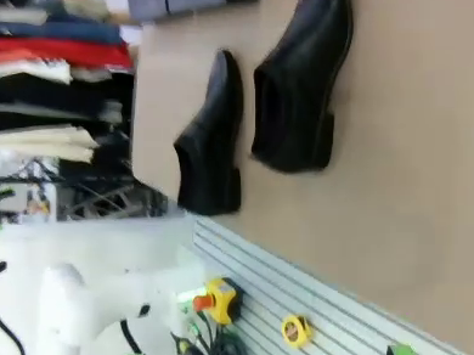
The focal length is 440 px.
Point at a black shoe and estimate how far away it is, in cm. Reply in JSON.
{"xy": [209, 185], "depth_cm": 68.1}
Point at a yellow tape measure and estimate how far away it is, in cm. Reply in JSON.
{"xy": [297, 327], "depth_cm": 79.9}
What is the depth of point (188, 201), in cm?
69.6
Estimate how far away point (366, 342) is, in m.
0.69
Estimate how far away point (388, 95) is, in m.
0.46
